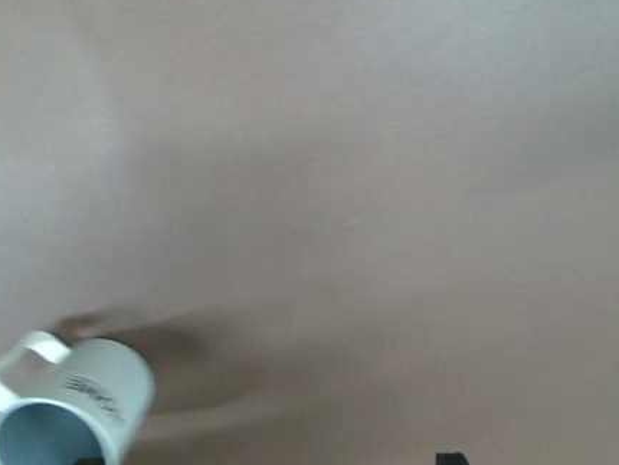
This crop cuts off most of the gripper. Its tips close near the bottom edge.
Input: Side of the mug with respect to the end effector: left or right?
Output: left
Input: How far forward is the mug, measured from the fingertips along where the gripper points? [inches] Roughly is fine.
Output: ~7 inches
